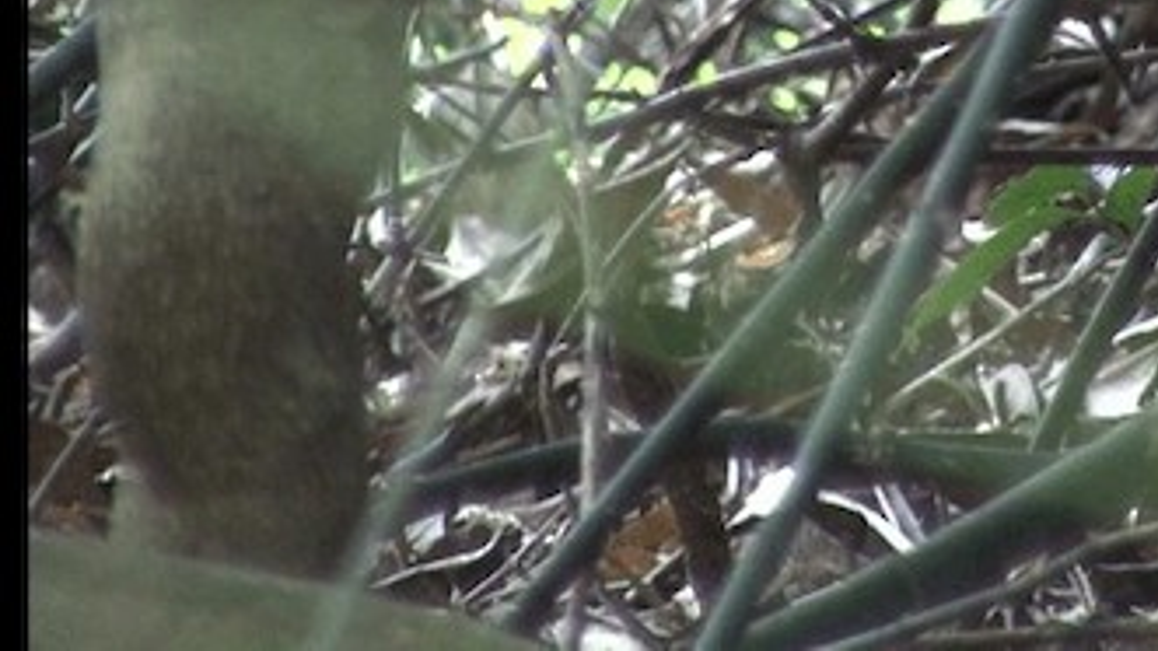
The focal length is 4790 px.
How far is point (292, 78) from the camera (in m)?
1.328
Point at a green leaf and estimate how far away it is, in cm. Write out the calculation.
Position in the image: (984, 264)
Opposite edges: (904, 330), (1058, 204)
Apparent size = sqrt((1058 - 904)**2 + (330 - 204)**2) = 199 px
True size ~ 7.5 cm
Depth = focal length * true size / apparent size = 4790 * 7.5 / 199 = 180.5 cm
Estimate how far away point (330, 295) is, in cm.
133.7
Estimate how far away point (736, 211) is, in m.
2.325
